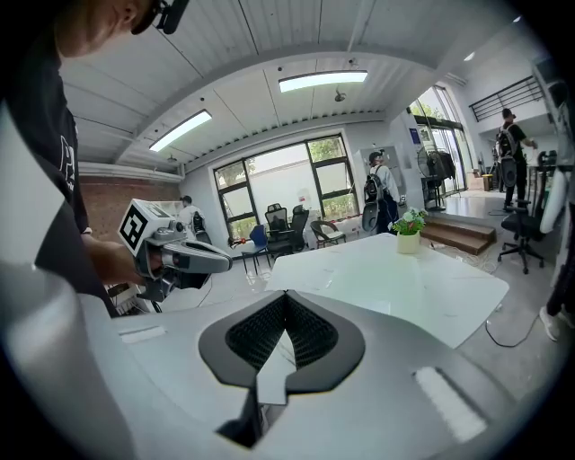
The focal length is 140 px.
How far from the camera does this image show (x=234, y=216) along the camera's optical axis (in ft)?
11.688

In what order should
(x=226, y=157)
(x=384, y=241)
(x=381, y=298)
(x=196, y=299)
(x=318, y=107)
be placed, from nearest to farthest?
1. (x=381, y=298)
2. (x=384, y=241)
3. (x=196, y=299)
4. (x=318, y=107)
5. (x=226, y=157)

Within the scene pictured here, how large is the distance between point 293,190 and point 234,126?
1941 millimetres

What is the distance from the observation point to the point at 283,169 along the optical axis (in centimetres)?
326.2

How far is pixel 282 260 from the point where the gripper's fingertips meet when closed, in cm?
65.7

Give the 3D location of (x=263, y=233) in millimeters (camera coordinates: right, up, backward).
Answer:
(-463, -161, -2551)

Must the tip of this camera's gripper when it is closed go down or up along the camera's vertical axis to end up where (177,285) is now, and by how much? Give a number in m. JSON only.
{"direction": "down", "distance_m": 0.059}

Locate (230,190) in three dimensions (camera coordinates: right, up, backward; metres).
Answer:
(-1.561, 0.917, -3.463)

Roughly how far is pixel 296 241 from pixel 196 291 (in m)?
2.010

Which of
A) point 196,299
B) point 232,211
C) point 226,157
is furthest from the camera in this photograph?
point 232,211

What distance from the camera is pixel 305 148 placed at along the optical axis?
123.23 inches

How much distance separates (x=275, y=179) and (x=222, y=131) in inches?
64.33

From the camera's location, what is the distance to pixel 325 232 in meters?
2.546

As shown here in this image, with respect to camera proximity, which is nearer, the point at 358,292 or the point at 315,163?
the point at 358,292

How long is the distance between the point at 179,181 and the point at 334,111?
14.263ft

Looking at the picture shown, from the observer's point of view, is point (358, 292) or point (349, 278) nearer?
point (358, 292)

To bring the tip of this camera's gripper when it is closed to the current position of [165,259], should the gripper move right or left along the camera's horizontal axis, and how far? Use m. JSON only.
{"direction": "left", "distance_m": 0.179}

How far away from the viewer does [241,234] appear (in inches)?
142.72

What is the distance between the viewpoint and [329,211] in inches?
131.47

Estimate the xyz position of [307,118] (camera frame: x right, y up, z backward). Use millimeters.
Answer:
(448, 2425, -2608)

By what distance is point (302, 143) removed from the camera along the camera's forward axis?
3110 millimetres

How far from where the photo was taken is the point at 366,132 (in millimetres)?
2687

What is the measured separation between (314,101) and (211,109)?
1827mm

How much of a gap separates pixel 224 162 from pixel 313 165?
2.309 meters

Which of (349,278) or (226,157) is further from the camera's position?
(226,157)

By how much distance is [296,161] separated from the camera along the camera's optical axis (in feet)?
10.503

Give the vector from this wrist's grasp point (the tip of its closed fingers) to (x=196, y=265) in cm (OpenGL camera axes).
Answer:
(-13.0, -0.8, -6.9)
